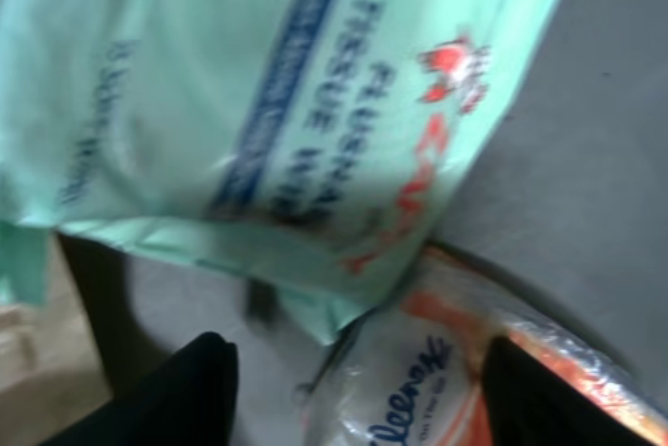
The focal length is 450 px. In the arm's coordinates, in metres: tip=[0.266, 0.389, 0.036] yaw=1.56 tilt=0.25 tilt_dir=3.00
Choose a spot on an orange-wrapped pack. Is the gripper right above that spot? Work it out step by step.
Orange-wrapped pack: at (465, 364)
Spot straight below the gripper: (352, 352)
Gap right in the picture ~ 0.025 m
Gap up in the picture ~ -0.003 m
Picture right, in the arm's axes = (cos(yaw), sin(yaw)) = (cos(1.56), sin(1.56)) = (0.011, 1.000)
Picture up, in the arm's axes = (-sin(yaw), cos(yaw)) = (-1.000, 0.011)
Move = gap right * picture right + gap up * picture up = 0.025 * (0.011, 1.000) + (-0.003) * (-1.000, 0.011) = (0.003, 0.025) m
New position = tip + move = (0.266, 0.389) + (0.003, 0.025) = (0.269, 0.414) m
Distance to move = sqrt(0.003**2 + 0.025**2) = 0.025 m
Lined up (within 0.02 m)? 0.025 >= 0.02, so no
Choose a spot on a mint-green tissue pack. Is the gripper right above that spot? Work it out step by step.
Mint-green tissue pack: at (258, 102)
Spot straight below the gripper: (352, 352)
Gap right in the picture ~ -0.013 m
Gap up in the picture ~ 0.053 m
Picture right, in the arm's axes = (cos(yaw), sin(yaw)) = (cos(1.56), sin(1.56)) = (0.011, 1.000)
Picture up, in the arm's axes = (-sin(yaw), cos(yaw)) = (-1.000, 0.011)
Move = gap right * picture right + gap up * picture up = -0.013 * (0.011, 1.000) + 0.053 * (-1.000, 0.011) = (-0.053, -0.012) m
New position = tip + move = (0.266, 0.389) + (-0.053, -0.012) = (0.213, 0.377) m
Distance to move = sqrt((-0.053)**2 + (-0.012)**2) = 0.054 m
Lined up (within 0.02 m)? 0.054 >= 0.02, so no
